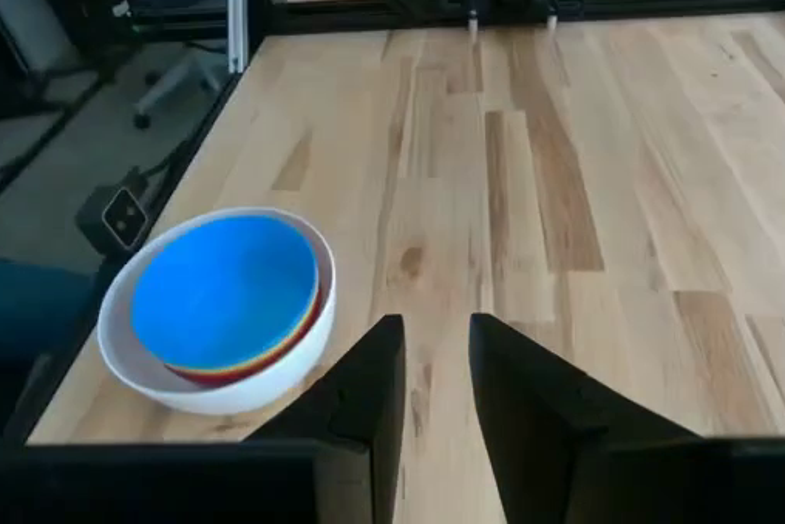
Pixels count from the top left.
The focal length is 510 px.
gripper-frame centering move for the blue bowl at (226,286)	Left by 139 millimetres and down by 106 millimetres
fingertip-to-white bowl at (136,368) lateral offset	Left by 171 millimetres
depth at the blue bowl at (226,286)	384 millimetres
